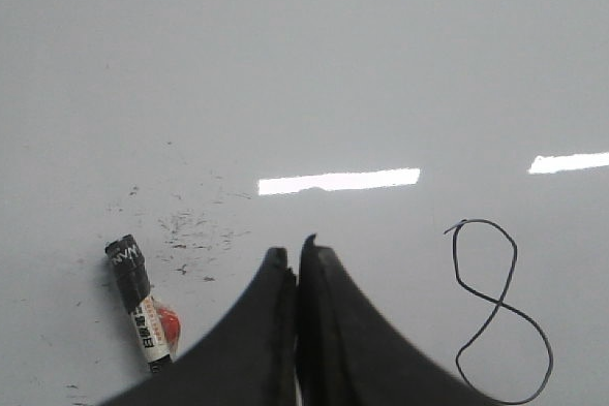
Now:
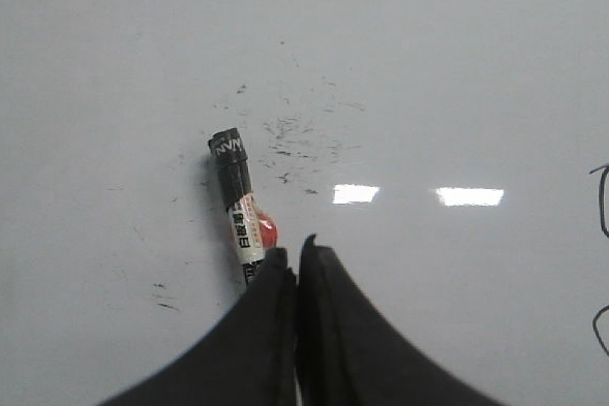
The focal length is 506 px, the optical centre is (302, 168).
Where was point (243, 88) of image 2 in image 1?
[135, 189]
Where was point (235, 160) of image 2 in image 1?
[132, 267]
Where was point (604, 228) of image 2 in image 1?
[459, 279]
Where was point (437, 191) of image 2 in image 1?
hidden
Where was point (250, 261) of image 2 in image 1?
[156, 359]
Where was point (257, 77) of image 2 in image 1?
[149, 178]
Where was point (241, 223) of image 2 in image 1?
[143, 325]
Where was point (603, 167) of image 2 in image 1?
[454, 227]
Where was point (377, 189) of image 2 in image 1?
hidden
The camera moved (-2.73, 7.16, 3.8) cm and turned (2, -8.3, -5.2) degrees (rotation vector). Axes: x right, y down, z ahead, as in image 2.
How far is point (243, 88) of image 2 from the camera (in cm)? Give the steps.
In image 1: (135, 189)
Lens distortion: small
With the camera's turn undone = (135, 189) rotated by (-2, 8.3, 5.2) degrees = (211, 194)
Disparity in y = 194 - 88 = 106 px
Pixels from centre = 194 - 168 = 26 px
Depth = (focal length × move down - pixels from centre × move ahead) / disparity = (506 × 7.16 - 26 × 3.8) / 106 = (3622.96 - 98.8) / 106 = 3524.16 / 106 = 33.2 cm
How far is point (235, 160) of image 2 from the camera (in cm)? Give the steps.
In image 1: (132, 267)
Lens distortion: small
With the camera's turn undone = (132, 267) rotated by (-2, 8.3, 5.2) degrees = (201, 269)
Disparity in y = 269 - 160 = 109 px
Pixels from centre = 269 - 168 = 101 px
Depth = (focal length × move down - pixels from centre × move ahead) / disparity = (506 × 7.16 - 101 × 3.8) / 109 = (3622.96 - 383.8) / 109 = 3239.16 / 109 = 29.7 cm
